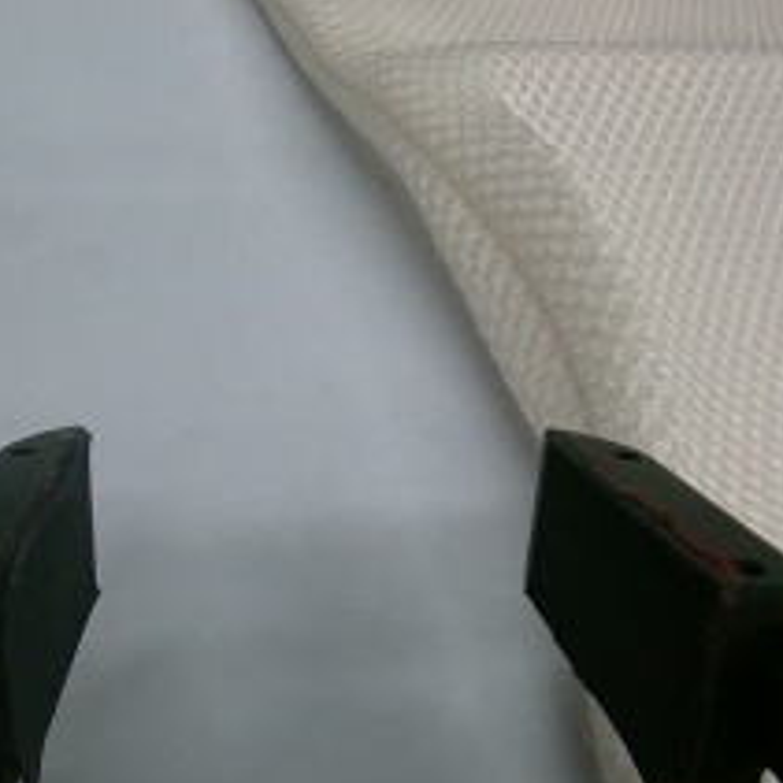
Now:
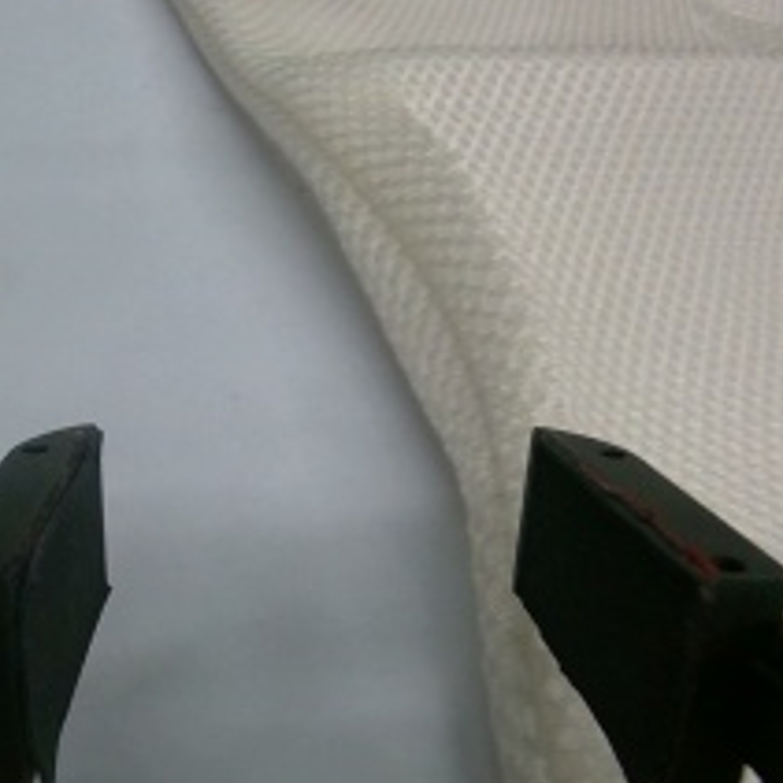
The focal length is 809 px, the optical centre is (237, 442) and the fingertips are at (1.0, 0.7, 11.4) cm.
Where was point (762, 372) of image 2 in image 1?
out of view
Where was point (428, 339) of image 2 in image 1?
[525, 334]
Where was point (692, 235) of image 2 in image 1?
out of view
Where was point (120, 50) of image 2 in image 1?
[206, 44]
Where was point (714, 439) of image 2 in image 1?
out of view
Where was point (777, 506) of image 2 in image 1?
out of view
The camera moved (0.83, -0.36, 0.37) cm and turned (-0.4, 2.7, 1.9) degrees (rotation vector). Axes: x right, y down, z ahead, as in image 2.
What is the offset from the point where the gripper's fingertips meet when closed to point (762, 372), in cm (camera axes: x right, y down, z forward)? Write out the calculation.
Match in image 1: out of view, so can't triangulate
Depth ≈ 19.0 cm
Right of the camera ≈ 12.5 cm
Down from the camera ≈ -1.6 cm
Offset = (right, down, depth) − fingertips = (12.5, -1.6, 19.0) − (1.0, 0.7, 11.4) = (11.5, -2.3, 7.6) cm
Would closing now pinch that exact spot? no
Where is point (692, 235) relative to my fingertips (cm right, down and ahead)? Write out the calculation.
Match in image 1: out of view, so can't triangulate
Depth ≈ 20.9 cm
Right of the camera ≈ 11.9 cm
Down from the camera ≈ -5.4 cm
Offset = (right, down, depth) − fingertips = (11.9, -5.4, 20.9) − (1.0, 0.7, 11.4) = (10.9, -6.1, 9.5) cm
Would closing now pinch that exact spot? no
